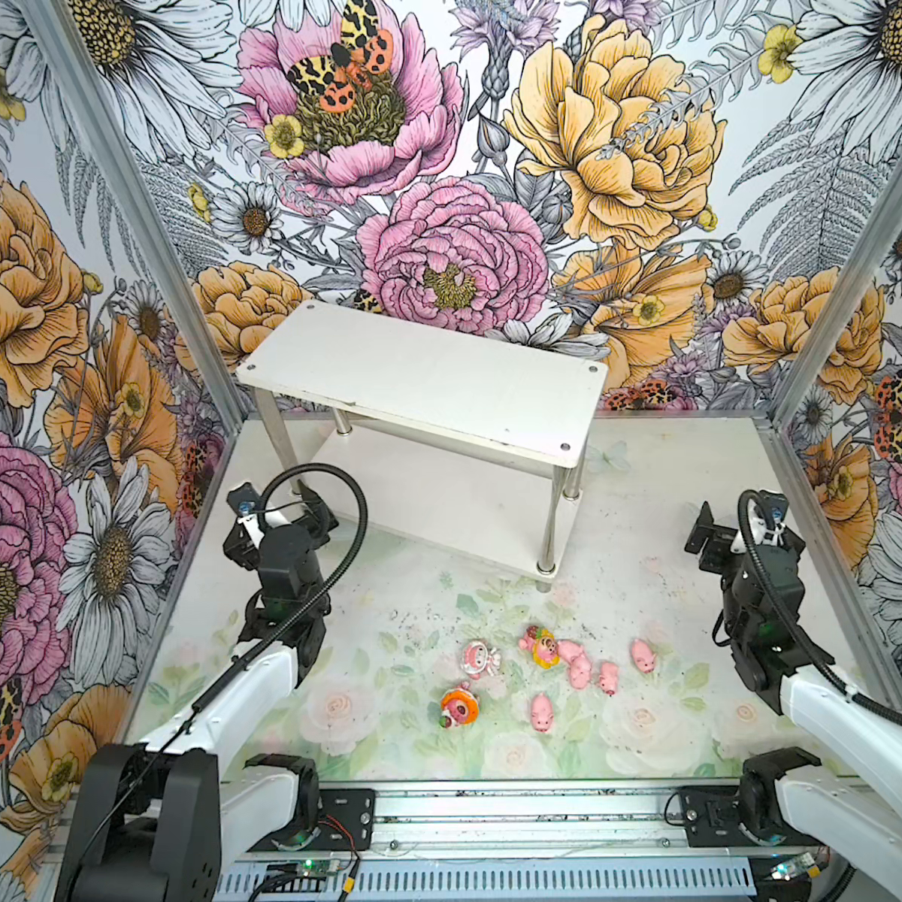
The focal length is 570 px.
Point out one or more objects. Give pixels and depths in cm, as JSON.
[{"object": "pink bear orange donut toy", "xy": [459, 706], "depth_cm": 80.8}, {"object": "pink bear yellow flower toy", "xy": [543, 643], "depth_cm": 87.6}, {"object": "white hooded pink doll toy", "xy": [477, 659], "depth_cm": 85.5}, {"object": "pink pig toy", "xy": [642, 652], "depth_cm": 88.5}, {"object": "white two-tier shelf", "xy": [481, 446], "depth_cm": 72.7}, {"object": "pink pig toy front", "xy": [542, 708], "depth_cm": 82.6}]
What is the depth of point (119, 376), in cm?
86.9
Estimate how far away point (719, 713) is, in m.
0.845
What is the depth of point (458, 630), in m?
0.925
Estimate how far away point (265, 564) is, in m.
0.623
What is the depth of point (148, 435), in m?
0.942
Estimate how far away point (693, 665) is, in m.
0.893
